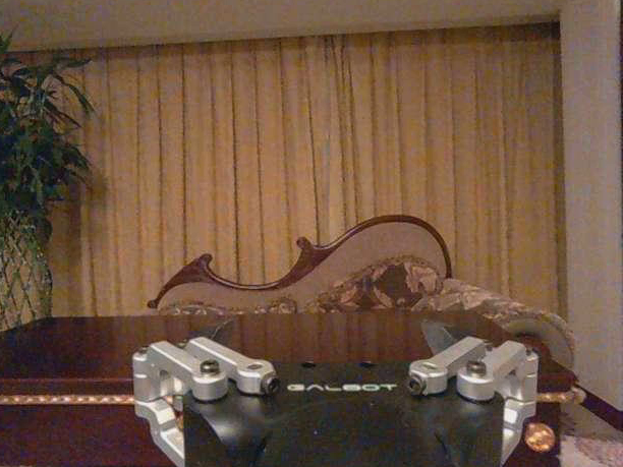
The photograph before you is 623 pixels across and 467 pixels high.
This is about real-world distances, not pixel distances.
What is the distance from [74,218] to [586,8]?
3392 mm

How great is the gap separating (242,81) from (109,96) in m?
0.963

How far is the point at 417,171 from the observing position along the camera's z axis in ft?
9.028

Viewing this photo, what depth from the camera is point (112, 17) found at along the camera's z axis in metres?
2.301

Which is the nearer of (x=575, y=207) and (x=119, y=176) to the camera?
(x=575, y=207)

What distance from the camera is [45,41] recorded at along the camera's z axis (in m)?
2.605

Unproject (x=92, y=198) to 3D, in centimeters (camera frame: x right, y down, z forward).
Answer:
(-157.0, -24.8, 282.4)

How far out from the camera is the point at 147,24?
241.7 centimetres

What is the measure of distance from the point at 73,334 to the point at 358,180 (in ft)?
6.967

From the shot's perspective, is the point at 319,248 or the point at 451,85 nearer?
the point at 319,248

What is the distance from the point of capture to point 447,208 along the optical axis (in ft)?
8.981

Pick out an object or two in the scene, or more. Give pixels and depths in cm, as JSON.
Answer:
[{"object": "tabletop", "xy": [110, 340], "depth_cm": 85.0}]

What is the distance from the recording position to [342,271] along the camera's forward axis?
215.4cm

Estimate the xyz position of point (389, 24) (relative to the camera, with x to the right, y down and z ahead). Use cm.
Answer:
(50.6, -136.0, 258.7)

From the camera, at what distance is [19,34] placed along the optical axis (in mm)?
2475

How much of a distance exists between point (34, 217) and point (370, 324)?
2166mm

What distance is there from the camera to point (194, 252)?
9.219 ft
